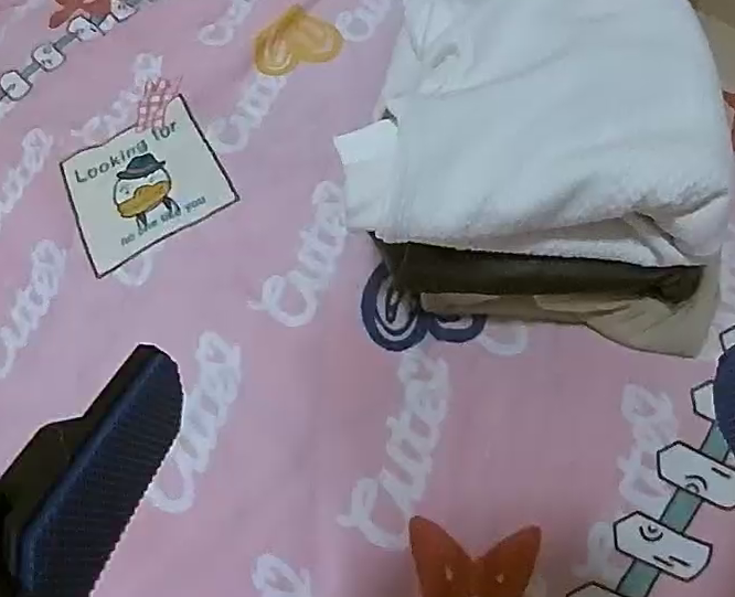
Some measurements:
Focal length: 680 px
Guess how far the surface at x=638, y=21 is from the lens. A rough figure will do.
The surface at x=638, y=21 sits about 474 mm away.
please estimate depth for the surface at x=450, y=484
A rough figure will do.
Roughly 511 mm from the viewpoint.
Report the depth value at the white garment at x=557, y=96. A rough figure will do.
Approximately 442 mm.
Range to the surface at x=290, y=190? A rough figure will do.
It's 674 mm away.
Is the surface at x=45, y=380 nearer the camera than the surface at x=637, y=194 is? Return a boolean.
False
What's the camera's distance to the surface at x=345, y=88? A rough figure will do.
Somewhere near 729 mm.
Say whether the surface at x=453, y=595 is located less than 800 mm from the camera that shot this. Return a boolean.
True
